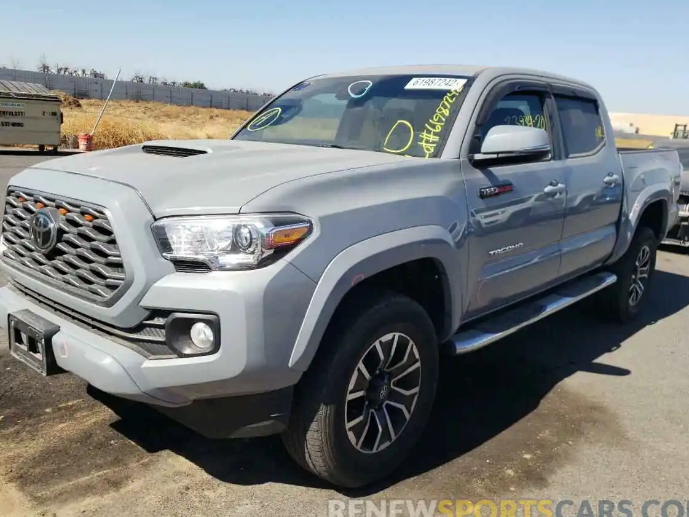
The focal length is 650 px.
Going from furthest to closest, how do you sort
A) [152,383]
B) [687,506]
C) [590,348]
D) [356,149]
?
[590,348] → [356,149] → [687,506] → [152,383]

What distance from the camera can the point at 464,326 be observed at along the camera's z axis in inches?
150

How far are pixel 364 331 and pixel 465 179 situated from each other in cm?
111

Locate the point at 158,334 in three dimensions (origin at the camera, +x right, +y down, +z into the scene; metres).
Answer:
(-0.72, 0.29, 2.53)

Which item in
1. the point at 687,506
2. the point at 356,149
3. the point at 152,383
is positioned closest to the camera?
the point at 152,383

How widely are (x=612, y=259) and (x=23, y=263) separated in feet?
14.4

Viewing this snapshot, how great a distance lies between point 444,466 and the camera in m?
3.34

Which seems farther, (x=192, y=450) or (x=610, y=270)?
(x=610, y=270)

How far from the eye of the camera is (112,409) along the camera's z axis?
369 cm

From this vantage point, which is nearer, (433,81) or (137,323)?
(137,323)

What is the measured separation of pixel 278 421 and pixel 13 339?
133 cm

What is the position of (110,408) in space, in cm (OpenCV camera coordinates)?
(-132, 85, 371)

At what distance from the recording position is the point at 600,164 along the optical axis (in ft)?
16.1

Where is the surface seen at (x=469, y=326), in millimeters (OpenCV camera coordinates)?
(735, 400, 3847)

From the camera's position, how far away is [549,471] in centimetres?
336

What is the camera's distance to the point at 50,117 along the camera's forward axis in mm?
19798

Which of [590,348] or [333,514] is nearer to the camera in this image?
[333,514]

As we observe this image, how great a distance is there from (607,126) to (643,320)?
2006 millimetres

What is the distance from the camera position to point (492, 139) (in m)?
3.46

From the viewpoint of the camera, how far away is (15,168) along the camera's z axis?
15.3 meters

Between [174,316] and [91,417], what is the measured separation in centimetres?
151

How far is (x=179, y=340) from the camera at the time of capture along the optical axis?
2509mm

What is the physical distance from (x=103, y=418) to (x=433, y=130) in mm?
2415
